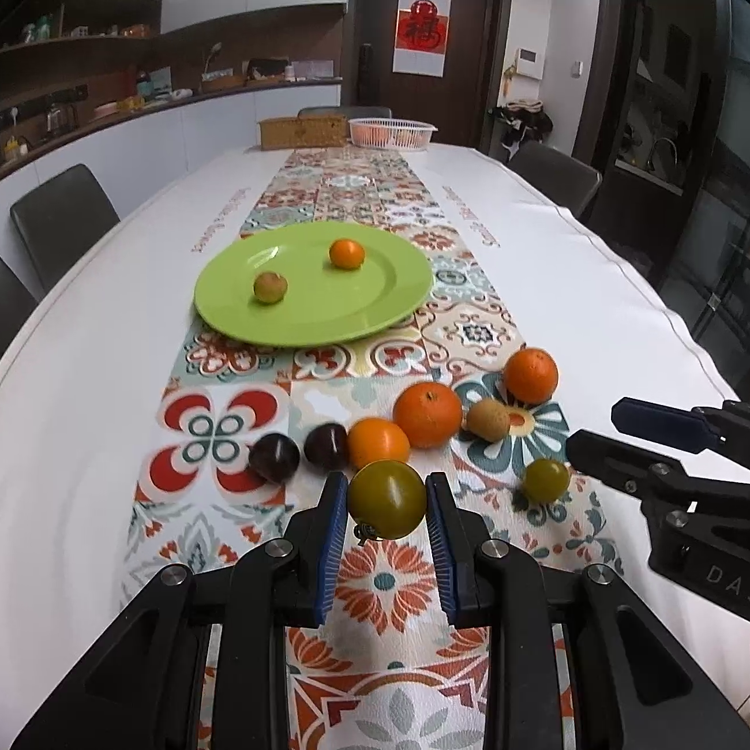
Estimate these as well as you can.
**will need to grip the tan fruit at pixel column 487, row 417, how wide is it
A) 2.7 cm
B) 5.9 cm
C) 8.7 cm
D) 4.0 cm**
A) 2.7 cm

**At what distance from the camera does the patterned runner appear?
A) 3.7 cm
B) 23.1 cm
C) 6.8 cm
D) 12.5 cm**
D) 12.5 cm

